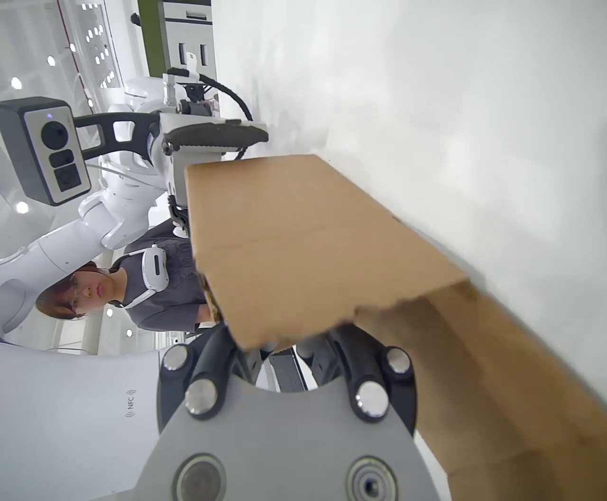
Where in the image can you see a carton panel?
[293,246]

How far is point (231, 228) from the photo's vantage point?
95 mm

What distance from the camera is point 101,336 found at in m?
3.568

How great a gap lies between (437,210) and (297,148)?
0.415 feet

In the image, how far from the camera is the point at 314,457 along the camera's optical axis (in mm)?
47

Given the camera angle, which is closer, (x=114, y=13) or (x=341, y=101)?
(x=341, y=101)

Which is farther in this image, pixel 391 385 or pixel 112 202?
pixel 112 202

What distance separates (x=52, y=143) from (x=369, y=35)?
0.194 m

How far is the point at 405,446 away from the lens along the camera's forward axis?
48 mm

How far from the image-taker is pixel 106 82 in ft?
17.599

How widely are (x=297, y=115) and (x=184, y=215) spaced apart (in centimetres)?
12.1

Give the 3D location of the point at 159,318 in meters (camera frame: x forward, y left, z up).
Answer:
(0.818, 0.508, -0.299)

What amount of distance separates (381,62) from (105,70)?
8083 millimetres

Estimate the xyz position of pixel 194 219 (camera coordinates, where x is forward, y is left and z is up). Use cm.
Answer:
(10.0, 4.5, 0.8)

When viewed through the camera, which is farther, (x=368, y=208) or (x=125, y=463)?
(x=125, y=463)

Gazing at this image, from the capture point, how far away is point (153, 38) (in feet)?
2.092

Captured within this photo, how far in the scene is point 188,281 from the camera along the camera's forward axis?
2.738 ft

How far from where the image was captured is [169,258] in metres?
0.838
